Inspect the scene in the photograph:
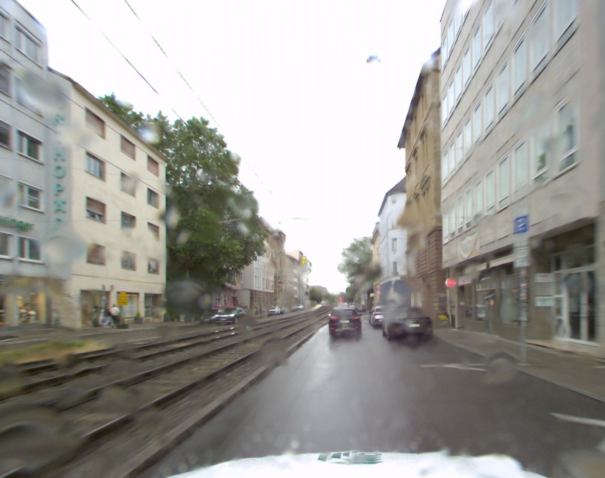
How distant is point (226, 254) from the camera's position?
150 ft

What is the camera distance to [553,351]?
9.94 meters

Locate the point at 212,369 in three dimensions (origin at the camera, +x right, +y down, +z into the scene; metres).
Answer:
(-2.23, 3.26, 9.73)

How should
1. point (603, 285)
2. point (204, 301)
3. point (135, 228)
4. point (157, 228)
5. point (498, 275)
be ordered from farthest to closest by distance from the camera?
1. point (204, 301)
2. point (157, 228)
3. point (135, 228)
4. point (498, 275)
5. point (603, 285)

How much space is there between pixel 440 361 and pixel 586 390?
4123 millimetres

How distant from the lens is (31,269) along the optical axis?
88.5ft

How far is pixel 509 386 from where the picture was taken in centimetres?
632

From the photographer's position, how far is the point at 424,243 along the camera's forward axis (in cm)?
2913

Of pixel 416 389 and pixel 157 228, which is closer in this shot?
pixel 416 389

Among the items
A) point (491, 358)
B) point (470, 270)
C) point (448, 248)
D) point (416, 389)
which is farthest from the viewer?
point (448, 248)

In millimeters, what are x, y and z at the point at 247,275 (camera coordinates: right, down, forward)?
(-9465, 6664, 71086)

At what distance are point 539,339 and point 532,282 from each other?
6.73 ft

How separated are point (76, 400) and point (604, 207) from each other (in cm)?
1146

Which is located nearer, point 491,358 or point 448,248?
point 491,358

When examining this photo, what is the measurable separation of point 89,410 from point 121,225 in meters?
31.5

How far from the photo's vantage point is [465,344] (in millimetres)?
12013

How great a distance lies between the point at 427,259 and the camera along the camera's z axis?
28568 millimetres

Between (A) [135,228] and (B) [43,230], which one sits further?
(A) [135,228]

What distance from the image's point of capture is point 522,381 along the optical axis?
6693mm

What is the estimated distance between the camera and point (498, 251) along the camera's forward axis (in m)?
15.1

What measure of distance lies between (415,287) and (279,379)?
27726 millimetres

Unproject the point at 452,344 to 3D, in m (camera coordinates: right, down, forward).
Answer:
(5.52, 3.76, 13.29)

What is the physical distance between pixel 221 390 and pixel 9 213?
2527 centimetres
